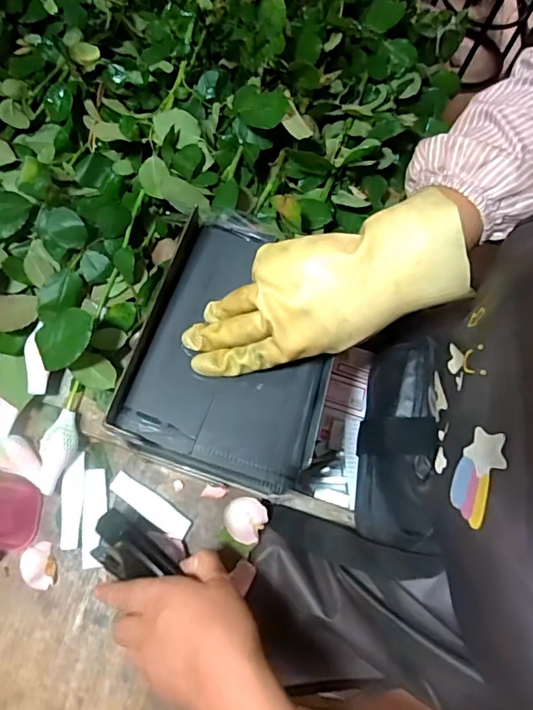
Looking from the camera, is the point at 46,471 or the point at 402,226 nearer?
the point at 402,226

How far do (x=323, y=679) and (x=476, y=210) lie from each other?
1.476ft

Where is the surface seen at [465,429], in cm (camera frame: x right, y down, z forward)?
(10.6, 3.8, 28.5)

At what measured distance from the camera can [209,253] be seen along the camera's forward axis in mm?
437

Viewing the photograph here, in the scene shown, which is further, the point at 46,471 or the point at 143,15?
the point at 143,15

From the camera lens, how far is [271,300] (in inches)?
14.12

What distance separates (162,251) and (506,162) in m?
0.365

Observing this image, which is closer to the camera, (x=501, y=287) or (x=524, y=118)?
(x=501, y=287)

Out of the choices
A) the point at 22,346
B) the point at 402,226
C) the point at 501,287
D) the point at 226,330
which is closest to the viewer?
the point at 501,287

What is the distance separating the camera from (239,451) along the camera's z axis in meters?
0.388

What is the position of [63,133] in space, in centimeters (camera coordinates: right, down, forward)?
(-23.6, -25.7, 51.6)

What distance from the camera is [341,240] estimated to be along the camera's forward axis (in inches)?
13.96

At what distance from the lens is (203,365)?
1.289 feet

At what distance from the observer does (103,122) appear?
0.516m

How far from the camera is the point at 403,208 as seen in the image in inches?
13.62

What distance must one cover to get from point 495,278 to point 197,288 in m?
0.233

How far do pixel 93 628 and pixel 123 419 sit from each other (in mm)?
232

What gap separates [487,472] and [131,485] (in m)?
0.363

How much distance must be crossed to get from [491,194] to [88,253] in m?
0.387

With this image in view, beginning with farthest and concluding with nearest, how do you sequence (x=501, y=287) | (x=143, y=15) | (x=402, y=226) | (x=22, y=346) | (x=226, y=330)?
(x=143, y=15) → (x=22, y=346) → (x=226, y=330) → (x=402, y=226) → (x=501, y=287)

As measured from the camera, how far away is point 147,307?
0.509 meters

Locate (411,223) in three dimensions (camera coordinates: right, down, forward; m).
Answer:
(0.100, -0.093, 0.338)

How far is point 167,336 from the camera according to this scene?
1.349ft
